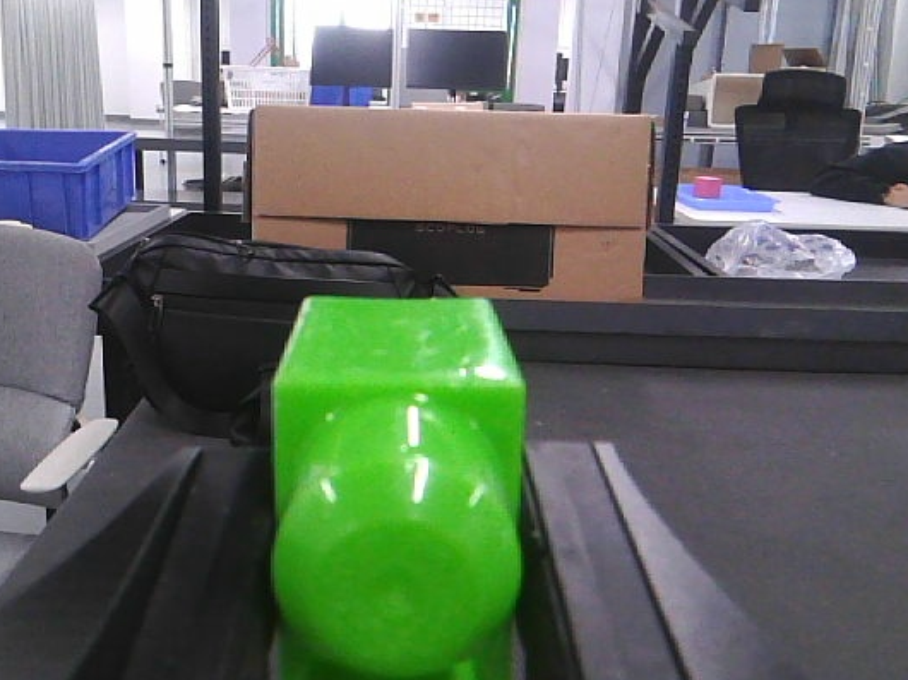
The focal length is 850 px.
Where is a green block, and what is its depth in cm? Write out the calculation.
Position in the image: (396, 434)
Edge pixels: (275, 502), (519, 505)
Size in the image = sqrt((519 - 275)**2 + (505 - 502)**2) = 244 px
Physical size ~ 2.5 cm
Distance from the camera = focal length * physical size / size in the image = 850 * 2.5 / 244 = 8.7 cm
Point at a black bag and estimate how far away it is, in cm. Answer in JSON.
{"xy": [238, 338], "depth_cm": 81.0}
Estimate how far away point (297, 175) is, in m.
0.96
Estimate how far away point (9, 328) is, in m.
1.21
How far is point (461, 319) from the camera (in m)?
0.11
